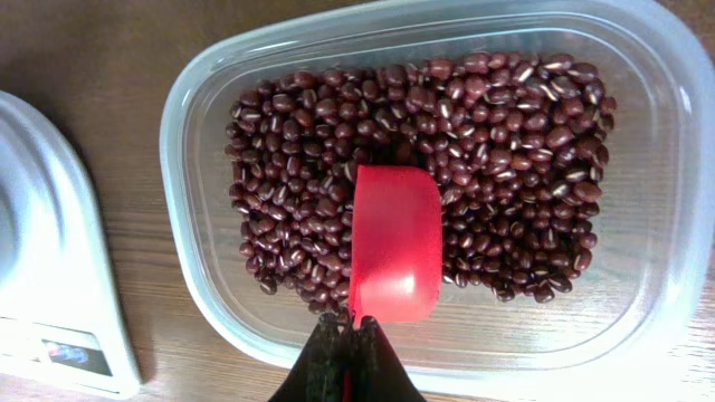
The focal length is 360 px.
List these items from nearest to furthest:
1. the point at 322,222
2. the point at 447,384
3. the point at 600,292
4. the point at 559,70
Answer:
the point at 559,70 → the point at 322,222 → the point at 600,292 → the point at 447,384

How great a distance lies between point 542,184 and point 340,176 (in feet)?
0.23

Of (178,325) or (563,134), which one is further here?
(178,325)

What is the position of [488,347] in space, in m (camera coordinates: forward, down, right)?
(0.187, 0.076, 0.070)

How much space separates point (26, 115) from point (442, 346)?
0.28 metres

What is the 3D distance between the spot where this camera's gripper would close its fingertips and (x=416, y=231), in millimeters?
35

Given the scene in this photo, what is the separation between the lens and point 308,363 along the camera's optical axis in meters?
0.07

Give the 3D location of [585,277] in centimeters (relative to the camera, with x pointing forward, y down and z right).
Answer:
(16.5, 3.5, 10.6)

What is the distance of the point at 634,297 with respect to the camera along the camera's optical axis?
0.529 ft

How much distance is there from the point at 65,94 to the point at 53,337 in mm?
174

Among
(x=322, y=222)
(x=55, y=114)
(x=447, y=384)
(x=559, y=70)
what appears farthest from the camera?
(x=55, y=114)

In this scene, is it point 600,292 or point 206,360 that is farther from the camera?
point 206,360

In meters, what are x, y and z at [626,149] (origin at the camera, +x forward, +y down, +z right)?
(0.141, -0.020, 0.107)

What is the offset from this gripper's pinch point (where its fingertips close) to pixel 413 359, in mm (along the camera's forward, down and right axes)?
(106, 53, 33)

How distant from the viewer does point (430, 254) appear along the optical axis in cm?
11.0

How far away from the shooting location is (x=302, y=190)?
139 mm

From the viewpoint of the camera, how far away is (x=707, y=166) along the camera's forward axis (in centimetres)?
8.3

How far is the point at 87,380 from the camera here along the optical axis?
26.8 cm

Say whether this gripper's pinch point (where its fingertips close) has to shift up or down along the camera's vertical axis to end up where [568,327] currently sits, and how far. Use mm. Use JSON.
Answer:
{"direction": "down", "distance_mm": 26}

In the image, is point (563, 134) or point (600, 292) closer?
point (563, 134)

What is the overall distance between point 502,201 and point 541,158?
19 mm

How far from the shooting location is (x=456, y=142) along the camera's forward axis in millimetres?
125

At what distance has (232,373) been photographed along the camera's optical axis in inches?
9.62

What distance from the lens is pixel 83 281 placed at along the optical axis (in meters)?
0.23

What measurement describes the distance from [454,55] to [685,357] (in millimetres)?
170

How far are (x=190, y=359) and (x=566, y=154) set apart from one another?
262 mm

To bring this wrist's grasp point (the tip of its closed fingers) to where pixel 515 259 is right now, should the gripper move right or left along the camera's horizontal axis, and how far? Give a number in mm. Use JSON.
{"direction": "right", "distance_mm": 58}
